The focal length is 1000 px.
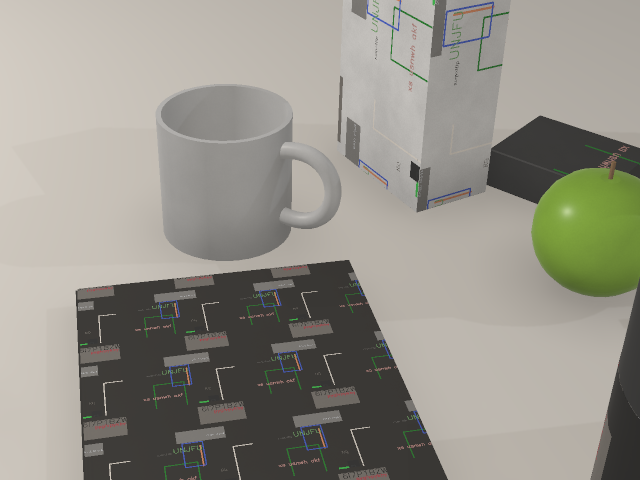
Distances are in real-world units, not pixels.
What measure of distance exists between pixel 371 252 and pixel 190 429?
0.626ft

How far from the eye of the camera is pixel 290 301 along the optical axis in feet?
1.767

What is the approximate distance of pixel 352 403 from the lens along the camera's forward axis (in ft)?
1.548

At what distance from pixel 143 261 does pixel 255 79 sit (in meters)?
0.271

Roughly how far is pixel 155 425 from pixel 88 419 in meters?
0.031

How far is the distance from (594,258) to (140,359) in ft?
0.795

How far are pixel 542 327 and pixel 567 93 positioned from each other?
0.319 meters

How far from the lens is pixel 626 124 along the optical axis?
2.497 ft

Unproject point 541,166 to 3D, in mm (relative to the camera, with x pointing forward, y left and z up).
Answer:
(643, -142, 47)

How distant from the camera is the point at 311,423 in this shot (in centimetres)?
46.0

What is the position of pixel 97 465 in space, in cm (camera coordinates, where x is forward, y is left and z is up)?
(43.4, 9.6, -9.8)

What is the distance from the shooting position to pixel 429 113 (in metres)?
0.607

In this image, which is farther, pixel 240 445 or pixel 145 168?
pixel 145 168

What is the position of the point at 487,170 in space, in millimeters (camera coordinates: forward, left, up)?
(659, -110, 46)

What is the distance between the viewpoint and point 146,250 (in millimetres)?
599

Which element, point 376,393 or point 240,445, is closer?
point 240,445

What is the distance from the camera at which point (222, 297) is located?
0.540m

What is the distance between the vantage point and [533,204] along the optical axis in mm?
657

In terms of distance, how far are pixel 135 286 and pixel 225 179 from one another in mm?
78

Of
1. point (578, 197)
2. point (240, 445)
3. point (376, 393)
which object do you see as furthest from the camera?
point (578, 197)

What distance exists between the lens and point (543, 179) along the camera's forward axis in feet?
2.116

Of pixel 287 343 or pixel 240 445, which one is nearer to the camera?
pixel 240 445

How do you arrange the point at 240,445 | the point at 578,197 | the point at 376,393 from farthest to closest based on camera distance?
1. the point at 578,197
2. the point at 376,393
3. the point at 240,445
